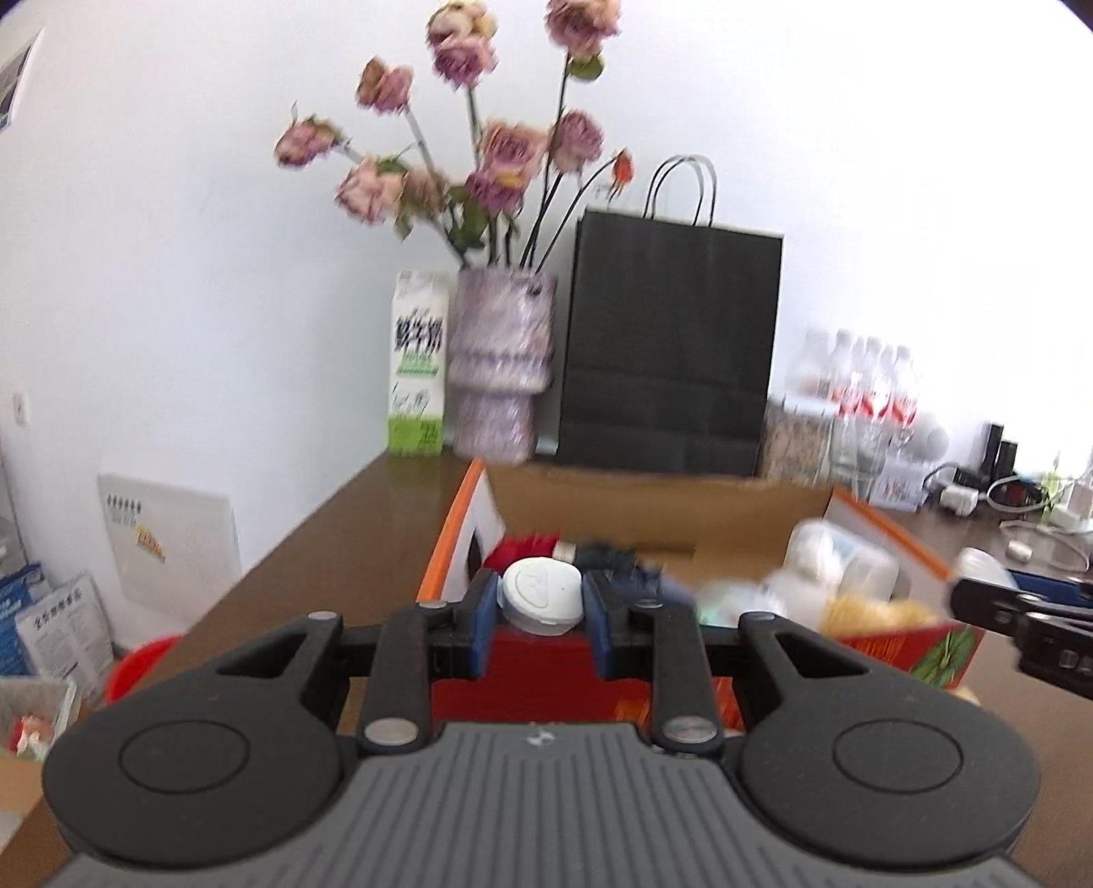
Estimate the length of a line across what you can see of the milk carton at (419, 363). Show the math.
Physical span ≈ 7.1 cm
Edge pixels: (390, 361), (445, 365)
Span in pixels = √((445 − 390)² + (365 − 361)²) = 55 px
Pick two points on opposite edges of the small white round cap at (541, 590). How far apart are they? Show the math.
Physical span ≈ 2.3 cm
Edge pixels: (541, 557), (541, 636)
Span in pixels = 636 − 557 = 79 px
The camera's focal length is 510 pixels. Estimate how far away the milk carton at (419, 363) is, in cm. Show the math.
Depth = focal length × physical span ÷ span in pixels = 510 × 7.1 ÷ 55 = 65.8 cm
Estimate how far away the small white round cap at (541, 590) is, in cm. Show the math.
Depth = focal length × physical span ÷ span in pixels = 510 × 2.3 ÷ 79 = 14.8 cm
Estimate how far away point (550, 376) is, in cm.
63.1
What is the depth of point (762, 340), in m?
0.565
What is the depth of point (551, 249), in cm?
64.2
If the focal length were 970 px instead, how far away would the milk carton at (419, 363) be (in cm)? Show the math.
Depth = focal length × physical span ÷ span in pixels = 970 × 7.1 ÷ 55 = 125.2 cm
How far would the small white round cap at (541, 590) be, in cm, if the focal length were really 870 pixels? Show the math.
Depth = focal length × physical span ÷ span in pixels = 870 × 2.3 ÷ 79 = 25.3 cm
